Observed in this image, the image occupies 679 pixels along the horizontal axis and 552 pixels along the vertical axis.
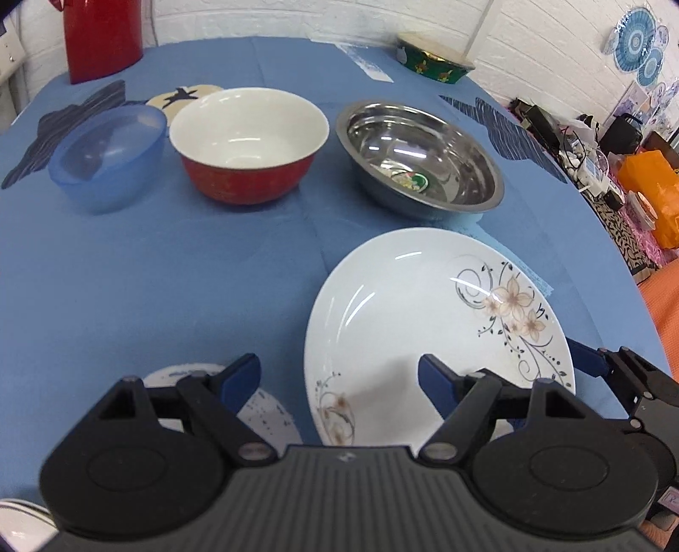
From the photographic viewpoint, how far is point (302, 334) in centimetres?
17.6

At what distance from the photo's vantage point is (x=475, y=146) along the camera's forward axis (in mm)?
260

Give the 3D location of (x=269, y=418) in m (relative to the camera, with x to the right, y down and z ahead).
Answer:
(-0.041, 0.069, 0.147)

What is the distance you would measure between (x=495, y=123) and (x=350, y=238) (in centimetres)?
39.3

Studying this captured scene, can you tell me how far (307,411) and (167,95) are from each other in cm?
36.2

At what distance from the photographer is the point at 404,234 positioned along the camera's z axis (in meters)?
0.19

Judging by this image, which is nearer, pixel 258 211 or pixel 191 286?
pixel 191 286

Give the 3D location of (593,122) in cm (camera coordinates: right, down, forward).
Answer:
(90.8, -60.0, 80.7)

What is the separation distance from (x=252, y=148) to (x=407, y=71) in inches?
15.62

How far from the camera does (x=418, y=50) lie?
0.43 metres

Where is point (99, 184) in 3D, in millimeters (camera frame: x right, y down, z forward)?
(-161, -63, 148)

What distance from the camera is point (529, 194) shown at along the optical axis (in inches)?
13.15

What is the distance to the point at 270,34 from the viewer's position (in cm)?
43.9

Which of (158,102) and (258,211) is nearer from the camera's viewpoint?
(258,211)

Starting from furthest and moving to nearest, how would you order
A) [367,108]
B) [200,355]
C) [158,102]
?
[158,102], [367,108], [200,355]

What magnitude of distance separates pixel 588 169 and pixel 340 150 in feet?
2.56

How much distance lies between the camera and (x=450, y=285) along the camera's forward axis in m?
0.21

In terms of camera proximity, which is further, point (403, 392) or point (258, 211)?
point (258, 211)

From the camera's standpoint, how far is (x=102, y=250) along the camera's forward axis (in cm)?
16.5

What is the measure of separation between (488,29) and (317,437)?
2.715 ft

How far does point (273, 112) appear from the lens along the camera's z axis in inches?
8.46

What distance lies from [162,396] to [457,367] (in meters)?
0.16

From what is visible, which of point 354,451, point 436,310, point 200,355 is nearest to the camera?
point 354,451
